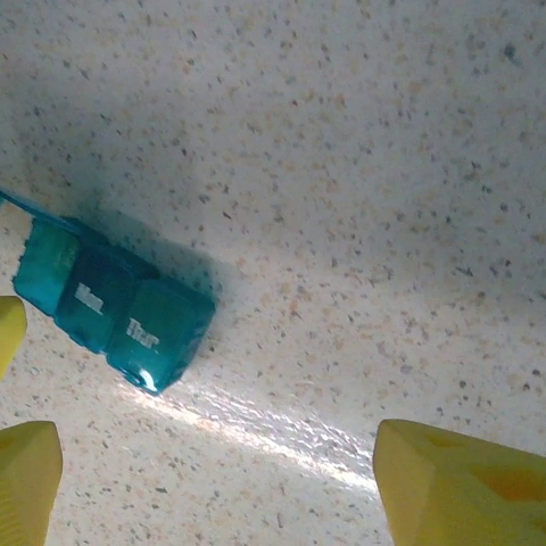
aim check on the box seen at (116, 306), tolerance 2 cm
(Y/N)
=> N
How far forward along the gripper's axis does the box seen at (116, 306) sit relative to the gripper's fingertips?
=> 0.082 m
